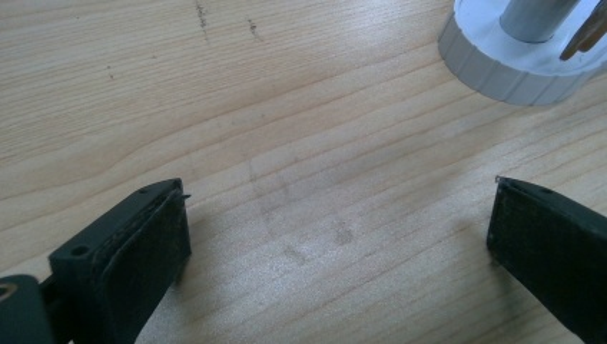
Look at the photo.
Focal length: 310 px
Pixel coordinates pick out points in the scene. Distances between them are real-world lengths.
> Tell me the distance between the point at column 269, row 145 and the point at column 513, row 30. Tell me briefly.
Just about 10.2 centimeters.
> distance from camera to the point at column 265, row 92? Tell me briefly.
Maybe 12.3 centimeters.
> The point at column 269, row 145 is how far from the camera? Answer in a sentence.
It's about 11.2 centimeters away.
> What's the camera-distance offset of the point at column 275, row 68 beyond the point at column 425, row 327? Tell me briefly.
Just about 4.4 centimeters.
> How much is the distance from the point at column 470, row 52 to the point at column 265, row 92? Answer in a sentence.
The distance is about 8.0 centimeters.
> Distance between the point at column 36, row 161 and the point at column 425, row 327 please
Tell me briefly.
Close to 14.0 centimeters.
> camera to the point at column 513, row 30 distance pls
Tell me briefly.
11.7 centimeters or so.
